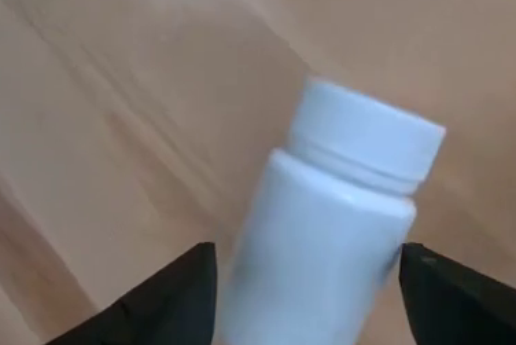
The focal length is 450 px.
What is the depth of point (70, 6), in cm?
18.1
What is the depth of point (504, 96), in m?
0.115
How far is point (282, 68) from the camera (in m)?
0.142
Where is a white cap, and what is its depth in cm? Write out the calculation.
Pixel: (361, 136)
Endpoints: (297, 114), (432, 163)
Size in pixels = √((432 - 297)² + (163 - 114)²) = 144 px
Real size ≈ 3.2 cm
Distance = focal length × real size / size in pixels = 450 × 3.2 / 144 = 10.0 cm
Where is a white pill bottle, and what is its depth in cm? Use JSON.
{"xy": [334, 210], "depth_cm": 9.5}
